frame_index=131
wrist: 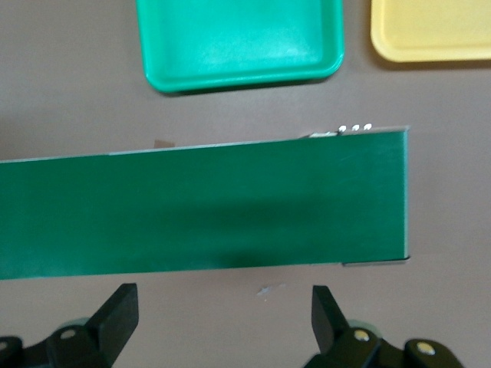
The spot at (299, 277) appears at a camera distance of 43.0 cm.
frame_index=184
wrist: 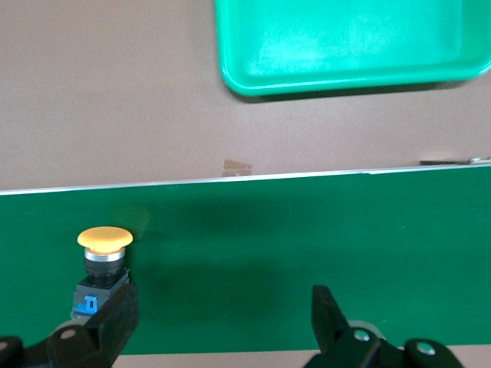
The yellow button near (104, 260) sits 22.8 cm from the camera.
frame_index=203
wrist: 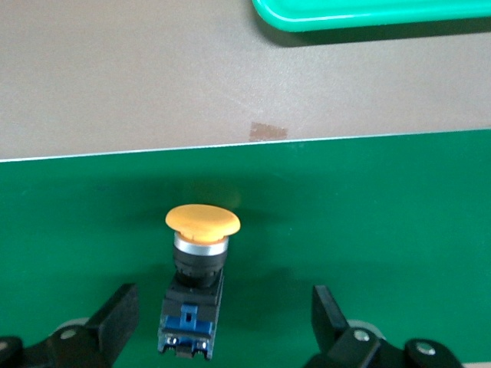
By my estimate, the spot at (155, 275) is 18.1 cm from the camera.
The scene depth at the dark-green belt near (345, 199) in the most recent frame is 17.4 cm.
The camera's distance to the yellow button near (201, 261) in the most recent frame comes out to 14.9 cm.
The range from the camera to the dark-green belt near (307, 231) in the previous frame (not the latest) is 24.1 cm.
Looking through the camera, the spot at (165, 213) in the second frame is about 24.5 cm away.
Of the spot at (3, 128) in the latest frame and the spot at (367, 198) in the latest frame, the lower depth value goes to the spot at (367, 198) in the latest frame.
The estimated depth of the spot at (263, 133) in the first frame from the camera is 40.5 cm.
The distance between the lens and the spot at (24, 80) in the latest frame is 23.1 cm.
